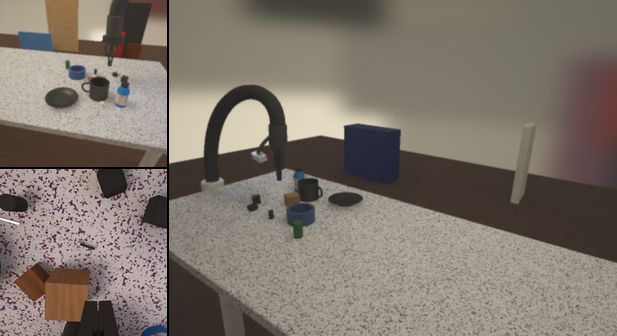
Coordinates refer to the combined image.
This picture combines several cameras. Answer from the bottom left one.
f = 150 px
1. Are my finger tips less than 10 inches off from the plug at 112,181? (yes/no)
yes
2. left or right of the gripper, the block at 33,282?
left
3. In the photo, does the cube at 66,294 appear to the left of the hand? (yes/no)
yes
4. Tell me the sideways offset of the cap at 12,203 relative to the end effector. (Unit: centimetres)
left: 8.8 centimetres
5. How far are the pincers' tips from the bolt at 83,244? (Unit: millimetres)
104 millimetres
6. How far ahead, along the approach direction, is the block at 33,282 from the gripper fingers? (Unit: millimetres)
77 millimetres
